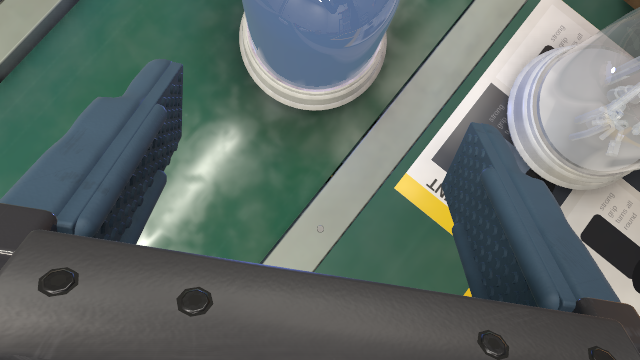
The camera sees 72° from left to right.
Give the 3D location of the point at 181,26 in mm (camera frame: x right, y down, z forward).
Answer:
(-154, -170, 493)

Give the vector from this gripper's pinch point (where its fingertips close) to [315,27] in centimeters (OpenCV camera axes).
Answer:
(-0.5, -9.8, 18.4)

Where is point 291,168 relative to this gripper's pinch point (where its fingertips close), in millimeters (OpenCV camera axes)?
(-32, 5, 333)

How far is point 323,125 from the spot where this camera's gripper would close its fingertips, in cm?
34.3

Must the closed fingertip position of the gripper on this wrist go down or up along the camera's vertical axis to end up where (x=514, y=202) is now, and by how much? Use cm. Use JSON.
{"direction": "down", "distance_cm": 2.3}

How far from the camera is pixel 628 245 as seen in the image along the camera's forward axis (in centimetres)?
49.6

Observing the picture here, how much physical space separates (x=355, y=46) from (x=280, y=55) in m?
0.069

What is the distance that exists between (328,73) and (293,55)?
0.154ft

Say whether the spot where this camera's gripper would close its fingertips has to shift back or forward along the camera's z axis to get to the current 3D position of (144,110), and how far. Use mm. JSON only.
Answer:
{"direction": "back", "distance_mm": 39}

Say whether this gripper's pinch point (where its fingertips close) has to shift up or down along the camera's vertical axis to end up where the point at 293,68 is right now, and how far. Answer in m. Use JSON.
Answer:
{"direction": "up", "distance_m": 0.085}

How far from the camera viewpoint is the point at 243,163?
482 millimetres

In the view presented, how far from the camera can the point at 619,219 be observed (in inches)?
19.61

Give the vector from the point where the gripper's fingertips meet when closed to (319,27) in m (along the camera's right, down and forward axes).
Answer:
(-0.002, -0.098, 0.184)

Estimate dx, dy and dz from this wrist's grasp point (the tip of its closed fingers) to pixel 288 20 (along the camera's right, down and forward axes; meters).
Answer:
(-0.025, -0.103, 0.184)

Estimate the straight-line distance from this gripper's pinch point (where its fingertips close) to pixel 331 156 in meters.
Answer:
0.337

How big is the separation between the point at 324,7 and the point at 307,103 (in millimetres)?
162

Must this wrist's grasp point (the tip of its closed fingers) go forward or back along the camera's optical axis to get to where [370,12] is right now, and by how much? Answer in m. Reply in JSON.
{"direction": "forward", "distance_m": 0.186}

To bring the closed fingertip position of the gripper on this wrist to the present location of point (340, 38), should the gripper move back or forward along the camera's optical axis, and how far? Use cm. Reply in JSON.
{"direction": "forward", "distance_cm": 19.5}

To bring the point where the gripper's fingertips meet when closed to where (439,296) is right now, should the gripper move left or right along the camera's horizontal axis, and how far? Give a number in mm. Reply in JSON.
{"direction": "right", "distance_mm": 18}

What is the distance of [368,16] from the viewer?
34.1 cm
